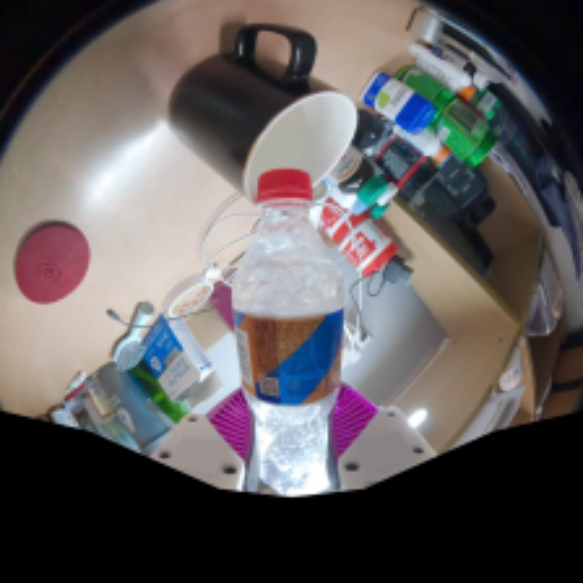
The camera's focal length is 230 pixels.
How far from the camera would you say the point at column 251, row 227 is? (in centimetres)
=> 35.7 cm
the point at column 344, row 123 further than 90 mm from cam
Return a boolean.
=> True
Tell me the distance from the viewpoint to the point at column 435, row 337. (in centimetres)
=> 60.5 cm
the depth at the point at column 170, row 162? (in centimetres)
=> 15.2 cm
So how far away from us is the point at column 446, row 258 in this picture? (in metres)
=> 0.358 m
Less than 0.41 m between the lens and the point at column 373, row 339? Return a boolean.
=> False
